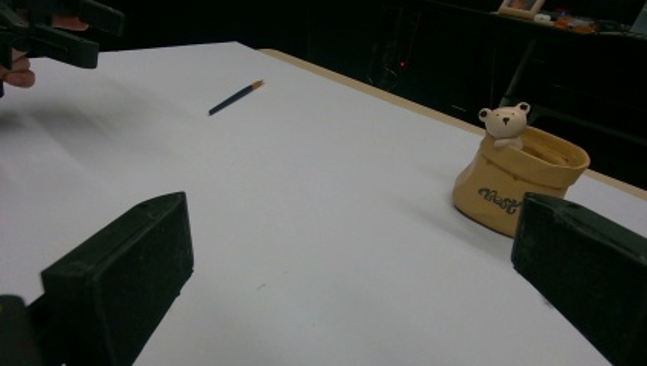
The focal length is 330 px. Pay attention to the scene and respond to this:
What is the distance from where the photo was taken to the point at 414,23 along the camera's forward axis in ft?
6.662

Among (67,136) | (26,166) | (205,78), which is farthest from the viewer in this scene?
(205,78)

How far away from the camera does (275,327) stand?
0.193 metres

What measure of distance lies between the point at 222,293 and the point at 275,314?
1.44 inches

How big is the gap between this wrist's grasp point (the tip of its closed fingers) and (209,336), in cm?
12.8

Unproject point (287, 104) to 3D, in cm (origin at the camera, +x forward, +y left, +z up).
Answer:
(47.0, 5.0, 11.0)

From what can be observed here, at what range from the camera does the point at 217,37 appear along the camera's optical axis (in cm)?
144.0

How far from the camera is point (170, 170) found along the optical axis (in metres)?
0.306

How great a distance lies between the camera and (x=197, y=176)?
304mm

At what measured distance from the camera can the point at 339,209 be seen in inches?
11.42

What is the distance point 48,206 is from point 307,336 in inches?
8.58

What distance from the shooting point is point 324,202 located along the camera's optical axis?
29.7 centimetres

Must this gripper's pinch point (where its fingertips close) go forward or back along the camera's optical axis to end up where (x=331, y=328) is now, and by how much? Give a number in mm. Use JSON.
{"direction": "forward", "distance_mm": 84}

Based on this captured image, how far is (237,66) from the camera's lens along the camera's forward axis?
57.9 centimetres

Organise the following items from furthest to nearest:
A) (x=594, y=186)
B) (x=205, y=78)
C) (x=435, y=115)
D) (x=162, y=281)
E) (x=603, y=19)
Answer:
1. (x=603, y=19)
2. (x=435, y=115)
3. (x=205, y=78)
4. (x=594, y=186)
5. (x=162, y=281)

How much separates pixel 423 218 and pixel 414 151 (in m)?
0.127

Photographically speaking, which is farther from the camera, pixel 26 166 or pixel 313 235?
pixel 26 166

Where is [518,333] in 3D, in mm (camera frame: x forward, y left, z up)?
(210, -124, -96)

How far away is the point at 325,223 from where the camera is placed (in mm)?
273

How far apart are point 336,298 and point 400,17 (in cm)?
218.7

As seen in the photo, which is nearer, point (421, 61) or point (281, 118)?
point (281, 118)

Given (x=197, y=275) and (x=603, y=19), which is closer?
(x=197, y=275)

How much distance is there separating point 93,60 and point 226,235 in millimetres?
188

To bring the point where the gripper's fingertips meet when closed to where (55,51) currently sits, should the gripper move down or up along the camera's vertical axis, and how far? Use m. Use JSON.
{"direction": "up", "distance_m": 0.111}

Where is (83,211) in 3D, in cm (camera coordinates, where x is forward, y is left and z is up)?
(24.9, 18.1, -2.2)

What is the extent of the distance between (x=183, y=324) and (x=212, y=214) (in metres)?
0.096

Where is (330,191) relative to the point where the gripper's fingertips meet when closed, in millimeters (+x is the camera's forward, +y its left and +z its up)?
(199, 2, -2)
